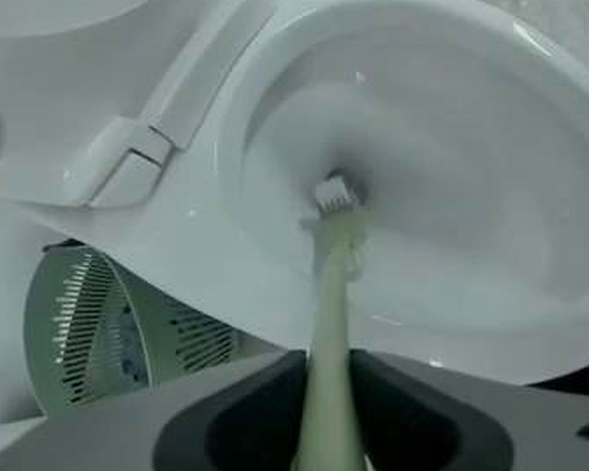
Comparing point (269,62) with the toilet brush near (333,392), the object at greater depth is point (269,62).
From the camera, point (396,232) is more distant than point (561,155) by 0.17 m.
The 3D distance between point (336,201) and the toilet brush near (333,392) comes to 0.22 m.
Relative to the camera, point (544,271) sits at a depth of 0.20 m.
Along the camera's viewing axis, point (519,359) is 0.13 m out.
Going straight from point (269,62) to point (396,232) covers 0.26 m.
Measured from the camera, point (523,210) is 0.24 m away.
